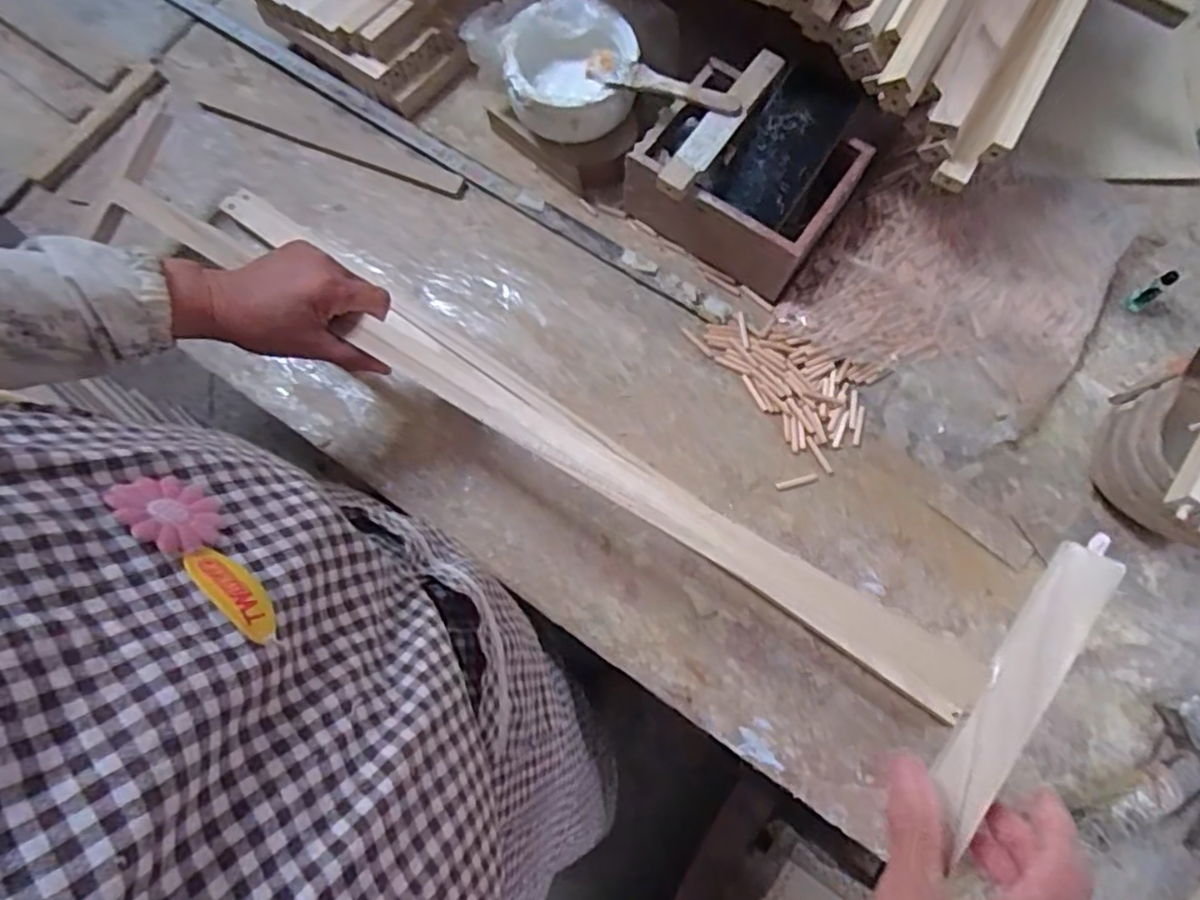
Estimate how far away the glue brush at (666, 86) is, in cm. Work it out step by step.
Edge pixels: (586, 61), (739, 115)
True span across the line of sight: about 14.6 cm
Span in the image = sqrt((739 - 586)^2 + (115 - 61)^2) = 162 px
Focal length: about 660 px
Distance from the camera = focal length * true span / span in the image = 660 * 14.6 / 162 = 59.5 cm
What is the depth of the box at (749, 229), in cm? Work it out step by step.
Edge pixels: (810, 73), (686, 252)
True span across the line of sight: about 21.0 cm
Span in the image = sqrt((810 - 686)^2 + (252 - 73)^2) = 218 px
Distance from the camera = focal length * true span / span in the image = 660 * 21.0 / 218 = 63.6 cm
